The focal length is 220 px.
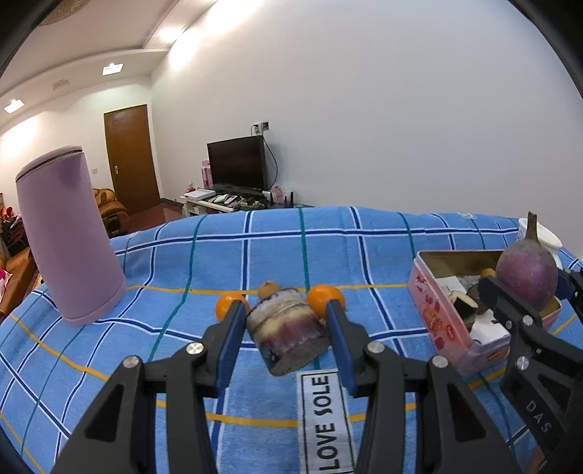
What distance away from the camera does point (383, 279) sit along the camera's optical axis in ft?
0.88

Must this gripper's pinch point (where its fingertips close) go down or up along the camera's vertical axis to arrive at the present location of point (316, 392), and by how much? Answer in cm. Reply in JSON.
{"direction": "down", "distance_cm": 7.6}

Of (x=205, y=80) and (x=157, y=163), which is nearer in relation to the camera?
(x=205, y=80)

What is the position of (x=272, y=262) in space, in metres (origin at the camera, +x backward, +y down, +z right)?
(-0.285, 0.016, -0.016)

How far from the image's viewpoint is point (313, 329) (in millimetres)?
99

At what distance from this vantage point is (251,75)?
1454 mm

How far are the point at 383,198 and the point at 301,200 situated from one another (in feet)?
2.12

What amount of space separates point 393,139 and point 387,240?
1084 mm

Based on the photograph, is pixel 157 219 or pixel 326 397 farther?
pixel 157 219

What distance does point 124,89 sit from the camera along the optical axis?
245.1 cm

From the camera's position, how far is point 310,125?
1.36m

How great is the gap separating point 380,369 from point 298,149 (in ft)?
5.33

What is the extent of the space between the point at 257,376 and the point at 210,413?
0.171ft

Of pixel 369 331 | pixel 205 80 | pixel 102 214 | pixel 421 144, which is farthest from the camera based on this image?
pixel 102 214

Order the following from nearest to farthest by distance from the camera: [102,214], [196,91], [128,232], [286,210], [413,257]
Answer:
[413,257] < [286,210] < [196,91] < [102,214] < [128,232]

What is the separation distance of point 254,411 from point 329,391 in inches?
2.38

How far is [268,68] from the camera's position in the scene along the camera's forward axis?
52.28 inches

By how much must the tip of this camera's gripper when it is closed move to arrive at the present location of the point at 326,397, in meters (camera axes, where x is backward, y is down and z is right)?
(-0.012, 0.079, 0.032)

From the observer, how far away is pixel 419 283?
0.22m

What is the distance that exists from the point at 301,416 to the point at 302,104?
1638 millimetres

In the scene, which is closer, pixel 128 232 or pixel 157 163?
pixel 128 232

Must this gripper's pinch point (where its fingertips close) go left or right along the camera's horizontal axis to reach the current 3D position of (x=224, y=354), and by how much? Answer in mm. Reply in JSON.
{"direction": "left", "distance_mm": 23}

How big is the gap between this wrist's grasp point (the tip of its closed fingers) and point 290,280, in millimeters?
142

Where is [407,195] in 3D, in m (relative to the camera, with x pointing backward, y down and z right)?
(-1.129, -0.317, 0.708)

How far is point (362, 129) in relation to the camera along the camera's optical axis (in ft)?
3.75

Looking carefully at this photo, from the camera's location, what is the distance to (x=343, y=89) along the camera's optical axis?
108.9cm

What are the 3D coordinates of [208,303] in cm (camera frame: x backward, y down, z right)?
(-25.1, 6.4, -9.1)
